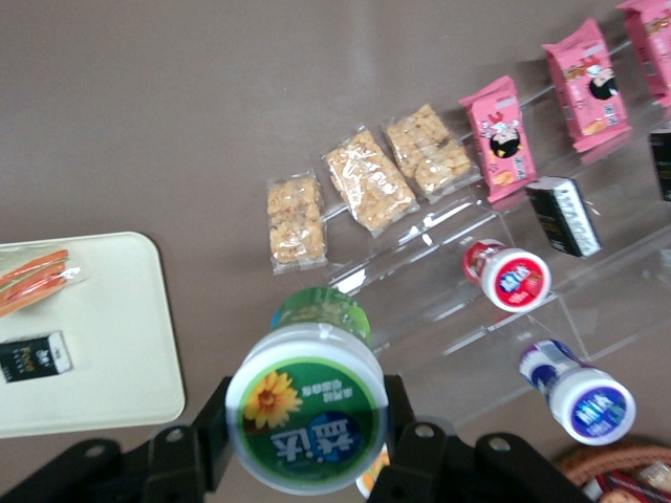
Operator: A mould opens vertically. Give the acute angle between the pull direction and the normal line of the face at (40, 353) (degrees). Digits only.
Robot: 5
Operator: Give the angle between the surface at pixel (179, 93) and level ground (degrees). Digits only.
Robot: 0
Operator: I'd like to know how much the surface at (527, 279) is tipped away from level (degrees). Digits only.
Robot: 1
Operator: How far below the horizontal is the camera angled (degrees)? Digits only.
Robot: 80
